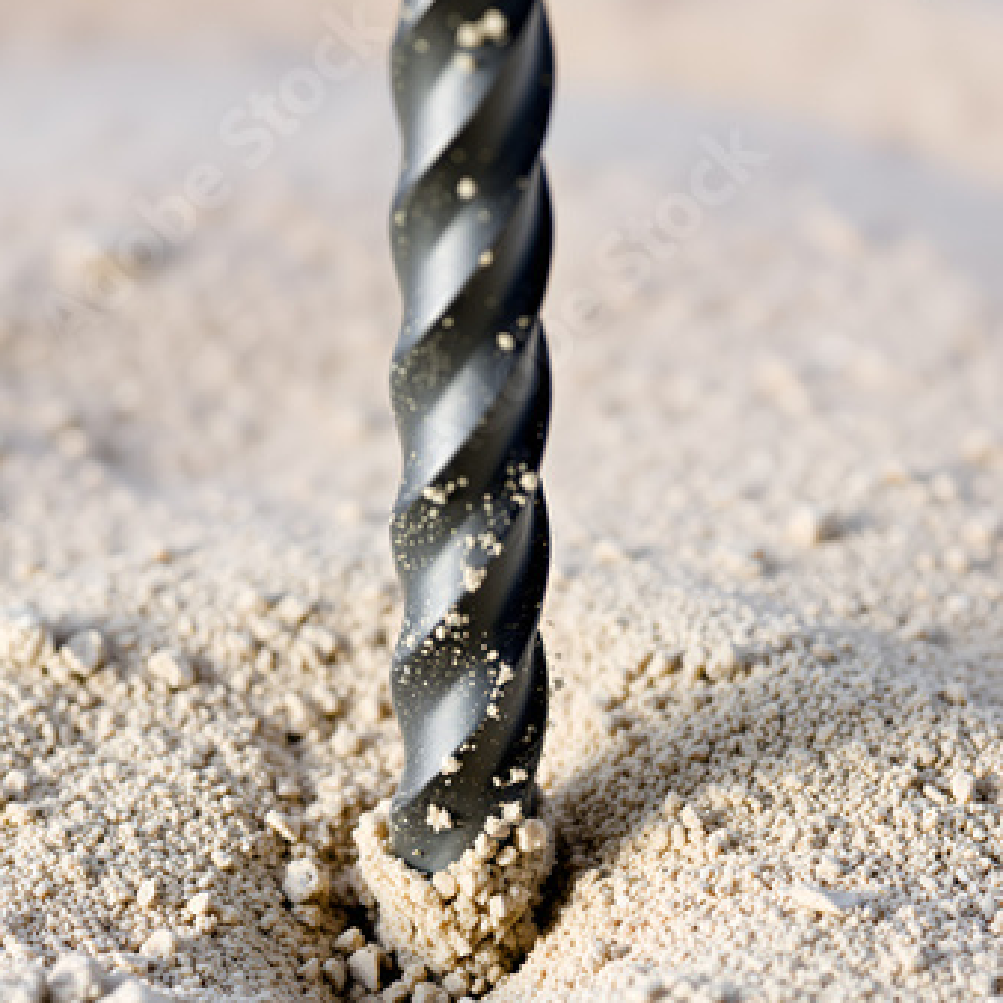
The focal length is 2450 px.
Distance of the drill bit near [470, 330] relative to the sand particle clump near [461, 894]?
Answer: Around 44 mm.
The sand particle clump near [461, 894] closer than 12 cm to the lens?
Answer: No.
